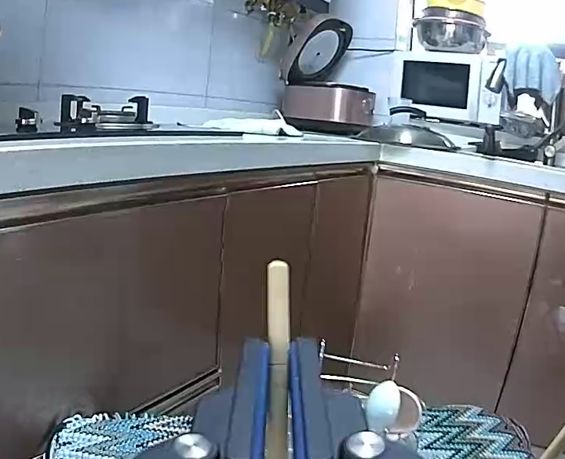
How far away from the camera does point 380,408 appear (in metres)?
0.410

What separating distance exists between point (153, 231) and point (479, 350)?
0.913 metres

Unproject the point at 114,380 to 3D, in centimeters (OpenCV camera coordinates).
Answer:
(-22.7, 20.6, 60.4)

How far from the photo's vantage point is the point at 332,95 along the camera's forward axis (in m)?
1.569

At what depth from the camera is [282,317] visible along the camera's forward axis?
0.413 feet

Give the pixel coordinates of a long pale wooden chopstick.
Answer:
[278,323]

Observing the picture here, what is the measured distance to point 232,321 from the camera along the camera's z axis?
0.816 meters

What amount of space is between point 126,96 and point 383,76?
99.0cm

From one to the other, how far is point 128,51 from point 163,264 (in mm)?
774

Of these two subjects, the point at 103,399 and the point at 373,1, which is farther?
the point at 373,1

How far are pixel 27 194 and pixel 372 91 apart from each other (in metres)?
1.383

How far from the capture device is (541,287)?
40.97 inches

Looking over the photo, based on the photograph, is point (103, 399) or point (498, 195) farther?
point (498, 195)

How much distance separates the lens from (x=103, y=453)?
490 mm

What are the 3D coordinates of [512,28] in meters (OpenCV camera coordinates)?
(0.849, -0.740, 1.526)

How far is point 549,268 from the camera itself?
1024 millimetres

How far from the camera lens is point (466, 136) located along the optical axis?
1571 millimetres

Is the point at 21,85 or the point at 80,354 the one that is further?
the point at 21,85
